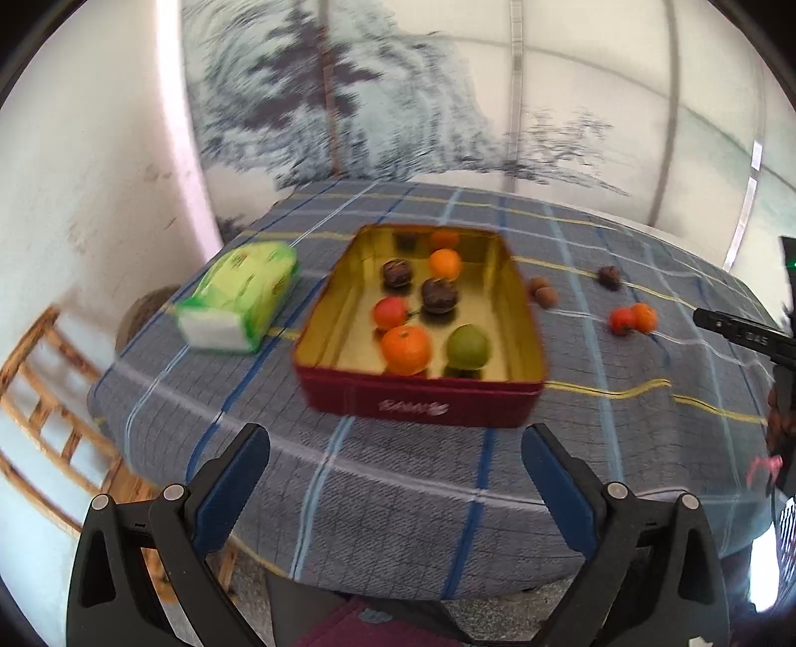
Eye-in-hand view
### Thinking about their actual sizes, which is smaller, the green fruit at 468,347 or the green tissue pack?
The green fruit.

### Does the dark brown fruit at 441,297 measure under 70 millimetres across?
Yes.

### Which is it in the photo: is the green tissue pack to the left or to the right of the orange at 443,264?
Left.

